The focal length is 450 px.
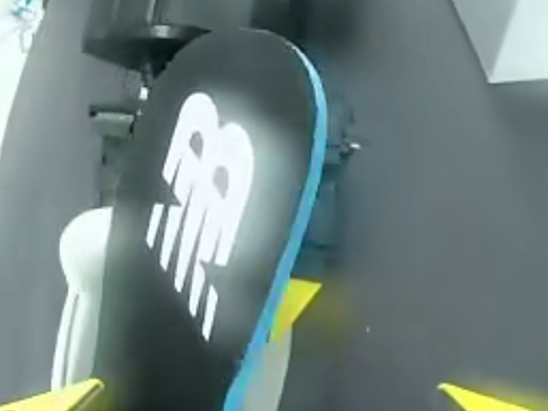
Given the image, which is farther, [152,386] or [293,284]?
[293,284]

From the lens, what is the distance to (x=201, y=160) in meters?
0.111

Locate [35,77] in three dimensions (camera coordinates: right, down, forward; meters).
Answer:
(-0.206, -0.113, 0.341)

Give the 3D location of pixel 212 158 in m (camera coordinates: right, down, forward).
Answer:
(-0.015, -0.012, 0.109)

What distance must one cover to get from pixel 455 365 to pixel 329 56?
201 mm

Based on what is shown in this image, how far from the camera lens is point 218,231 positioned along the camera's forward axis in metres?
0.108

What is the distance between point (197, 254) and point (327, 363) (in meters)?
0.133

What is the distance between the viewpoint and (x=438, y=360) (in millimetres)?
205

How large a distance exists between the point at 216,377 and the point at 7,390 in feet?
0.750

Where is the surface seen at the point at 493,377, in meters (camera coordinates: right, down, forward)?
(0.111, 0.086, 0.196)

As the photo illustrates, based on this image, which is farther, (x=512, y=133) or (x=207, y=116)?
(x=512, y=133)

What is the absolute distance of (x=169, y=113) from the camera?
0.118 meters

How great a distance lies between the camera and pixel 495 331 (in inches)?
8.02

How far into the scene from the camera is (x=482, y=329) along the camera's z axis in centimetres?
20.6

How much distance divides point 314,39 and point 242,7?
0.551ft

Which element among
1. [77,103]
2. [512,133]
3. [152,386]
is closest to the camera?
[152,386]

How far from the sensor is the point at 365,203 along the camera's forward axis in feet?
0.794

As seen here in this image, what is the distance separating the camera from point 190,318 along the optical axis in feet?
0.370

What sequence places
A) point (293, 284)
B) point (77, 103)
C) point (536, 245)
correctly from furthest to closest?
1. point (77, 103)
2. point (536, 245)
3. point (293, 284)

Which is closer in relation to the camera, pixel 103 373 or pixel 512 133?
pixel 103 373

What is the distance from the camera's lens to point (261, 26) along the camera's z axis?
0.468 ft

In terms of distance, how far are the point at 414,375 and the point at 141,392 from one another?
141mm
